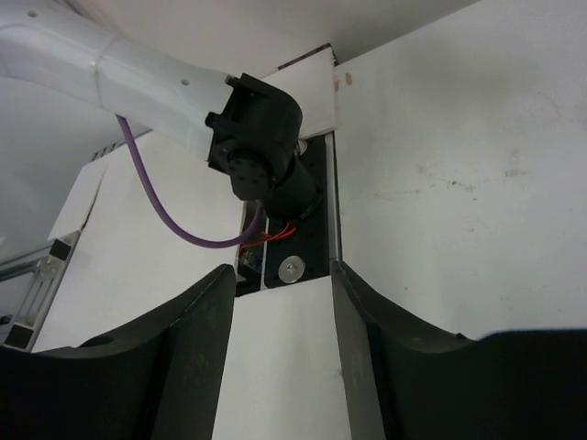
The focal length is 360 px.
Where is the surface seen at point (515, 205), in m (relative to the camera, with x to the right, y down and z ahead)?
(0.181, -0.014, 0.294)

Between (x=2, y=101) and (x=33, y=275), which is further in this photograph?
(x=2, y=101)

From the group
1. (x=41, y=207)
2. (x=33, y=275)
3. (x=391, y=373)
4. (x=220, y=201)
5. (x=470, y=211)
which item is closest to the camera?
(x=391, y=373)

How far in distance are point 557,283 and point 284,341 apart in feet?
0.719

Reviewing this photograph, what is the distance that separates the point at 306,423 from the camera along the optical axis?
0.281 m

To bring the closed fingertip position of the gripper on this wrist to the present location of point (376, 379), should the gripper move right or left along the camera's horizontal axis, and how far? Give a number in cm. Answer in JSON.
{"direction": "right", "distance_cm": 2.1}

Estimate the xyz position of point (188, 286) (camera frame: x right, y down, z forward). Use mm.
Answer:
(-128, 76, 434)

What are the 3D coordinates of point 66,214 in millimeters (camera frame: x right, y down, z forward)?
(-462, -18, 721)

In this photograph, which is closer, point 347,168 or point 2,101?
point 347,168

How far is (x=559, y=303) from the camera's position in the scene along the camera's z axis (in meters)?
0.244

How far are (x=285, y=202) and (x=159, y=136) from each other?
0.456 m

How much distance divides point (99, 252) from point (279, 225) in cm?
35.6

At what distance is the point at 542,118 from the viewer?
0.324 metres

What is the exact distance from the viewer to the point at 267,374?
0.320m

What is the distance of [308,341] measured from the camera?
1.043 feet

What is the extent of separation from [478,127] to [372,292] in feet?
1.035

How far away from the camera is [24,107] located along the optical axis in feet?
2.380

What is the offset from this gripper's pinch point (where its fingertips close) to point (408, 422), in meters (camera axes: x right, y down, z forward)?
(0.024, 0.014, -0.090)

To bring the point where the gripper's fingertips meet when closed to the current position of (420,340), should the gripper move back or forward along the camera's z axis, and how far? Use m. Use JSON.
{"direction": "back", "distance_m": 0.080}

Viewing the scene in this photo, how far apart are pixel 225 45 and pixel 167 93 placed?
1.114ft

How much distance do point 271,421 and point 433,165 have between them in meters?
0.277

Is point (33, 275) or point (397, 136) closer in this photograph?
point (397, 136)

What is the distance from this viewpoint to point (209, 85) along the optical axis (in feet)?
0.967

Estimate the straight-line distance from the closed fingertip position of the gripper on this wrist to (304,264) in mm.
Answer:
213

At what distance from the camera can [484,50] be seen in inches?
15.91

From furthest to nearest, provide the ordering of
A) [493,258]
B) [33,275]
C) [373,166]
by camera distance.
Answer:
[33,275] → [373,166] → [493,258]

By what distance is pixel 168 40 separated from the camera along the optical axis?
56.5 cm
